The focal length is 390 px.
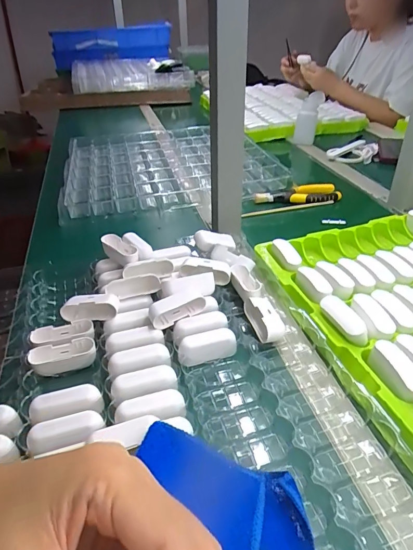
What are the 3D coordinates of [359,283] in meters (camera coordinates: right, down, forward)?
(0.189, 0.011, 0.485)

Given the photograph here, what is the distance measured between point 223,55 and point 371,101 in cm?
88.5

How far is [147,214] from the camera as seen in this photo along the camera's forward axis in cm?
72.0

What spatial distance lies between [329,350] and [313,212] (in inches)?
16.70

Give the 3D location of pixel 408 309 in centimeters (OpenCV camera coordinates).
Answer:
(23.2, 3.9, 45.0)

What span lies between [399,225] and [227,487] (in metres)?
0.512

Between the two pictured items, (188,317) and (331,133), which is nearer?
(188,317)

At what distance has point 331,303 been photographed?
17.78 inches

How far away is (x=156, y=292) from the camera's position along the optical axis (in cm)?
48.3

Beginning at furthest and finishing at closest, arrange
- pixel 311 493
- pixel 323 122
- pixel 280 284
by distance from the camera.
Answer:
pixel 323 122 > pixel 280 284 > pixel 311 493

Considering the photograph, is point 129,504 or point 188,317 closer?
point 129,504

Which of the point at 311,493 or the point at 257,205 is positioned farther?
the point at 257,205

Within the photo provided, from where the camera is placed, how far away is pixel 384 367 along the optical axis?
1.264 feet

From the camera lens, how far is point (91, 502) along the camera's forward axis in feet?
0.478

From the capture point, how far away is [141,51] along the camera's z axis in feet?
5.698

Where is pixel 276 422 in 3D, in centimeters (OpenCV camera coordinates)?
(6.5, 13.7, 36.3)

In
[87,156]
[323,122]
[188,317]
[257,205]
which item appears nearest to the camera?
[188,317]

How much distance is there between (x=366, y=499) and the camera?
305 mm

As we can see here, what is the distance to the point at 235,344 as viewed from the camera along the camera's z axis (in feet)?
1.395

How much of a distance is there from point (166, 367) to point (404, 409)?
223 millimetres

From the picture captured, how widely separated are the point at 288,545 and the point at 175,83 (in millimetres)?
1496

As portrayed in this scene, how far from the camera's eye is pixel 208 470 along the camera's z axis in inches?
11.10
